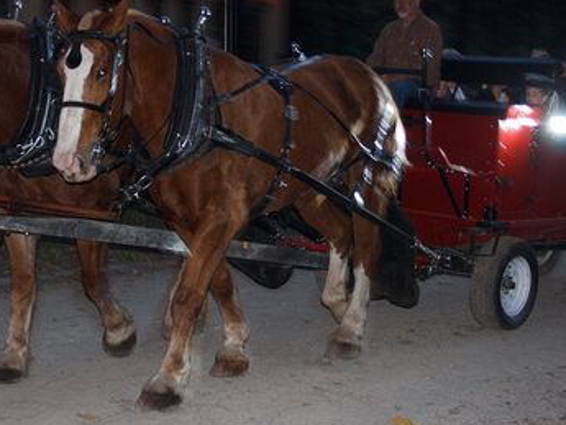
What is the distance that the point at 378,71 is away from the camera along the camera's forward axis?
9905mm

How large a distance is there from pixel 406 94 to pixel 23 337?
12.6 ft

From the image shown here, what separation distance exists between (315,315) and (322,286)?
39cm

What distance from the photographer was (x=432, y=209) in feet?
31.2

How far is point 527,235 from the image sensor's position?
30.7ft

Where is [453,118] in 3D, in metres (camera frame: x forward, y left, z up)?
(9.42, -1.27, 0.70)

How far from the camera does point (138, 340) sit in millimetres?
8626

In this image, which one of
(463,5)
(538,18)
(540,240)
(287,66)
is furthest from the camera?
(538,18)

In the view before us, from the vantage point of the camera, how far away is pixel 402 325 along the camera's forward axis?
945 centimetres

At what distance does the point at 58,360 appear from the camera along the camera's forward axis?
26.2 ft

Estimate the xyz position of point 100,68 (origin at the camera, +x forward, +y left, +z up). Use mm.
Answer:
(6302, 913, 723)

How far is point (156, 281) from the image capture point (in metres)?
11.1

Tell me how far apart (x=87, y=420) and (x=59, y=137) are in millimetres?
1517

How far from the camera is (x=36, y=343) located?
842 cm

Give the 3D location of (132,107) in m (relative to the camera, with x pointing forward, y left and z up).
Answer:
(6.66, 0.80, 0.56)

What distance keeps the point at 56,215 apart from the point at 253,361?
171cm

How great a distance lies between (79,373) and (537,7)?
881 inches

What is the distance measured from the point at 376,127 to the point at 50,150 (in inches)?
100

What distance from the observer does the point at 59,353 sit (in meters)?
8.18

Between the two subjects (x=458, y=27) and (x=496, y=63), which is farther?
(x=458, y=27)

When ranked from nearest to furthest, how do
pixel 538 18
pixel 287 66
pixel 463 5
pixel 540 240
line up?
pixel 287 66 → pixel 540 240 → pixel 463 5 → pixel 538 18

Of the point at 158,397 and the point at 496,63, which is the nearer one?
the point at 158,397

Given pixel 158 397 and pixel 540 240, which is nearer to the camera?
pixel 158 397
